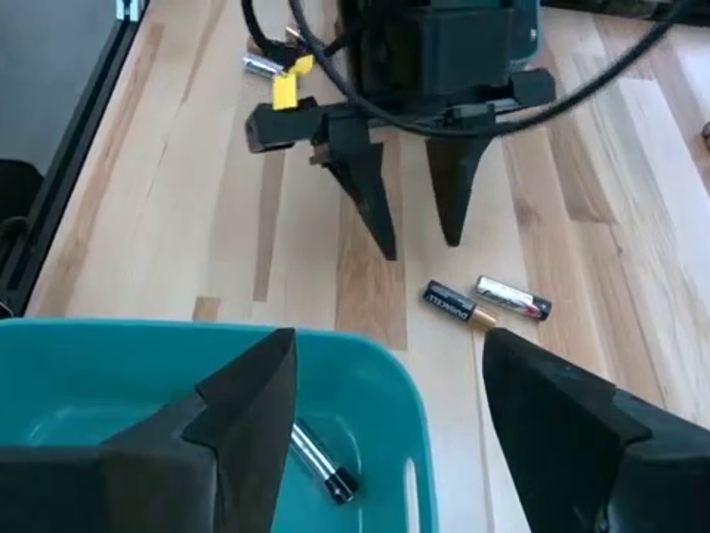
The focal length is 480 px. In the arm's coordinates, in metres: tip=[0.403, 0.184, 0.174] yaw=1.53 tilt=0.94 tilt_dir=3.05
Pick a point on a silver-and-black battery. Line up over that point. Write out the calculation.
Silver-and-black battery: at (330, 474)
Where the gripper would land: (341, 477)
Error right in the picture ≈ -0.006 m
Error up in the picture ≈ 0.001 m
Picture right, in the arm's axes = (cos(yaw), sin(yaw)) = (cos(1.53), sin(1.53)) = (0.041, 0.999)
Picture up, in the arm's axes = (-sin(yaw), cos(yaw)) = (-0.999, 0.041)
Move = error right × picture right + error up × picture up = -0.006 × (0.041, 0.999) + 0.001 × (-0.999, 0.041) = (-0.001, -0.006) m
Target = tip + move = (0.403, 0.184) + (-0.001, -0.006) = (0.402, 0.178) m
Length of the move = √((-0.001)² + (-0.006)²) = 0.006 m
Lined up before moving (within 0.02 m)? 0.006 < 0.02, so yes
